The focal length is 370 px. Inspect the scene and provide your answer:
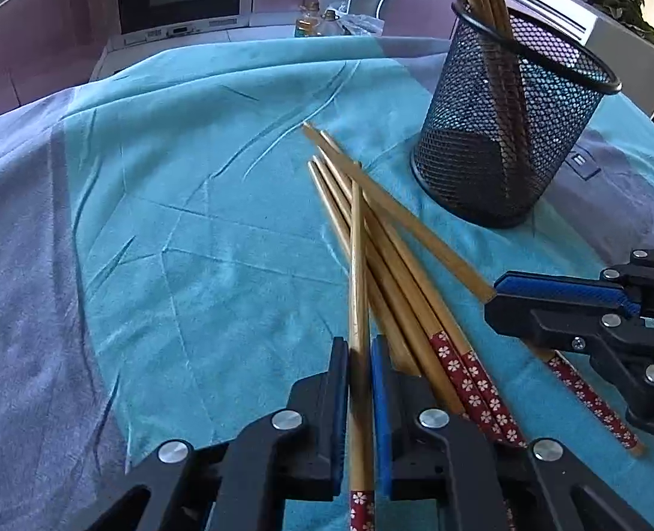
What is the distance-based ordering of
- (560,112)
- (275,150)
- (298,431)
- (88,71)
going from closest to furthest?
(298,431) < (560,112) < (275,150) < (88,71)

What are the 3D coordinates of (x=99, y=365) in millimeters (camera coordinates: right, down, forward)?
(-85, 38, 116)

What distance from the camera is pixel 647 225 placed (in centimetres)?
20.3

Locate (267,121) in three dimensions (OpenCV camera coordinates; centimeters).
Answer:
(-3.6, -8.4, 20.4)

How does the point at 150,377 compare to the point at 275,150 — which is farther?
the point at 275,150

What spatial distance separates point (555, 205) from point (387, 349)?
162 mm

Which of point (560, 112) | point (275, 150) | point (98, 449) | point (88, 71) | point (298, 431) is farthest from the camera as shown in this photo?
point (88, 71)

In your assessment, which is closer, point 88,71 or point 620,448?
point 620,448

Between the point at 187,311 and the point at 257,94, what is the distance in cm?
14.9

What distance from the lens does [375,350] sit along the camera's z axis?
0.374 ft

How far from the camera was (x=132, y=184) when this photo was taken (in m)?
0.164

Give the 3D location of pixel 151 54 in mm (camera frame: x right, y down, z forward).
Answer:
(-1037, -1191, 1703)

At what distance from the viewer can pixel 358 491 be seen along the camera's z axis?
0.320 feet

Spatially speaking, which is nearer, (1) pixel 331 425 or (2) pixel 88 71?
(1) pixel 331 425

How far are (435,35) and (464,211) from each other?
1074mm

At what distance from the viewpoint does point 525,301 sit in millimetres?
116

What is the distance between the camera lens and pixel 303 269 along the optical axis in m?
0.151

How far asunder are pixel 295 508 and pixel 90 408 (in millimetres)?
79

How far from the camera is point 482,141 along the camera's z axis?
0.149 meters

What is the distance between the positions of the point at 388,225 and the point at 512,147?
0.067 meters

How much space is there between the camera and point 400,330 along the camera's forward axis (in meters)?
0.136

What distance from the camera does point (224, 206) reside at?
0.165 metres

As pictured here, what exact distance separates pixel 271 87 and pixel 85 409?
0.209 m
